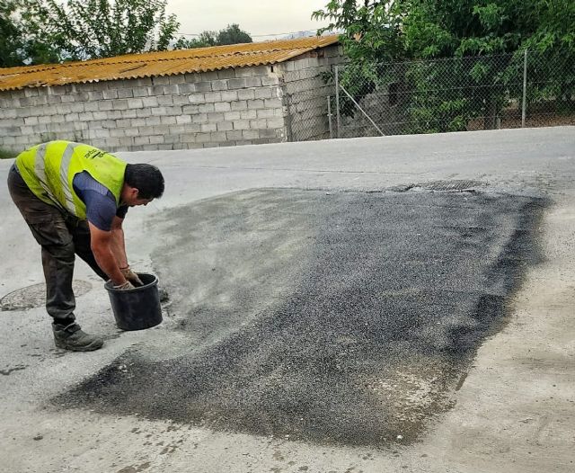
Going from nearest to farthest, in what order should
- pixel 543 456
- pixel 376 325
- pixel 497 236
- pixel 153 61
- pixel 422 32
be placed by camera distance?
pixel 543 456 < pixel 376 325 < pixel 497 236 < pixel 422 32 < pixel 153 61

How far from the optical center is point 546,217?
604cm

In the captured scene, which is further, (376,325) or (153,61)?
(153,61)

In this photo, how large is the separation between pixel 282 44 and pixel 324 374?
619 inches

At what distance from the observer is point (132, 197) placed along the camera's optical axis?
3.81 m

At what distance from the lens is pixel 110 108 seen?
54.1 ft

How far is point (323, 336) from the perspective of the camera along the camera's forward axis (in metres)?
4.05

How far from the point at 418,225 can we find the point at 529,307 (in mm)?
1999

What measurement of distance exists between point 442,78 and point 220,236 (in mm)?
9384

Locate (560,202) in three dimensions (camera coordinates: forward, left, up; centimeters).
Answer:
(643, -291, 36)

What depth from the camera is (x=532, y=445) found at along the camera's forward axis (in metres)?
2.80

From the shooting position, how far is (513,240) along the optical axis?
5527mm

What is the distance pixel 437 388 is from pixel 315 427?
2.43 feet

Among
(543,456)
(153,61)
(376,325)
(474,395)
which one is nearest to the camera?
(543,456)

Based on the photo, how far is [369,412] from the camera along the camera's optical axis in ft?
10.3

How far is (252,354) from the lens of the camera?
153 inches

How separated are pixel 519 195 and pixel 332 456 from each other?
192 inches

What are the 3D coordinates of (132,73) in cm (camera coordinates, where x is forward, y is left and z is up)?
(1616, 415, 437)

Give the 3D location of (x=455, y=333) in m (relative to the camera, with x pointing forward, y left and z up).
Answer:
(3.94, -1.10, -0.63)

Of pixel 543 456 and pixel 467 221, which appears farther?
pixel 467 221

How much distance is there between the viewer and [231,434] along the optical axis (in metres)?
3.08

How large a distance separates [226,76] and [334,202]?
29.0ft

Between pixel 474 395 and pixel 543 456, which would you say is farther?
pixel 474 395
